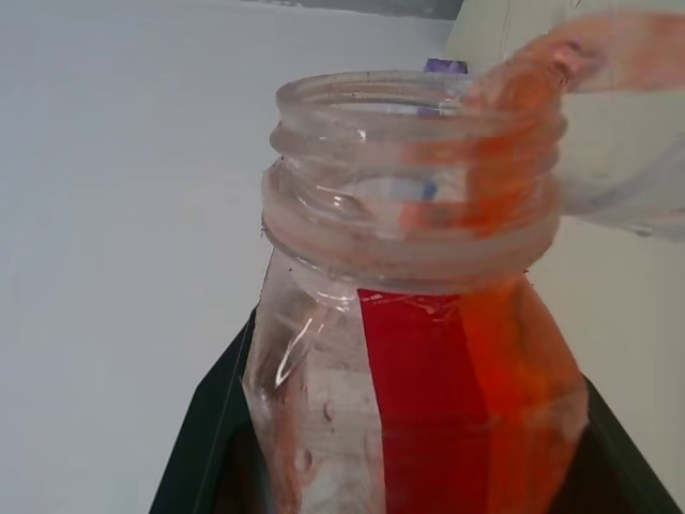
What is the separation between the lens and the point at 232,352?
3.01 inches

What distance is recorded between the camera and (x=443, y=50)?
0.761m

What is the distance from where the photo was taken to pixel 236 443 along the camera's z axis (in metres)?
0.063

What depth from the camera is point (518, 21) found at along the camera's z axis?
397mm

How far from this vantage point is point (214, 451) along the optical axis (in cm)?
6.0

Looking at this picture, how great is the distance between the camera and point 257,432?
0.066 meters

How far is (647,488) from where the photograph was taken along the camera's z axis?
0.200 feet

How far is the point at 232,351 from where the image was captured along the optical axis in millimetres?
77

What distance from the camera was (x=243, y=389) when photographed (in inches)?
2.74
